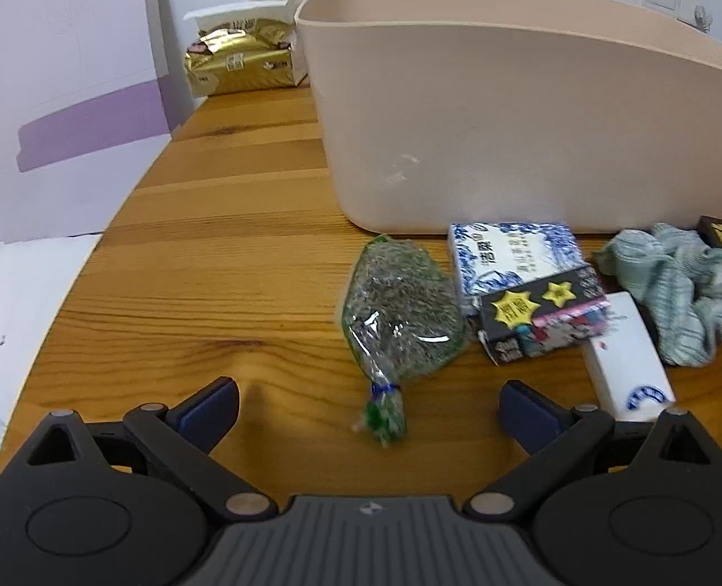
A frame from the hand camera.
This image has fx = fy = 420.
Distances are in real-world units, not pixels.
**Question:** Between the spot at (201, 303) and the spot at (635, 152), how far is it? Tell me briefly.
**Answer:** Roughly 24.1 centimetres.

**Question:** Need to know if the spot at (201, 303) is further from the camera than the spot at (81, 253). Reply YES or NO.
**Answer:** NO

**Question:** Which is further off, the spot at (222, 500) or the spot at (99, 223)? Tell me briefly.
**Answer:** The spot at (99, 223) is deeper.

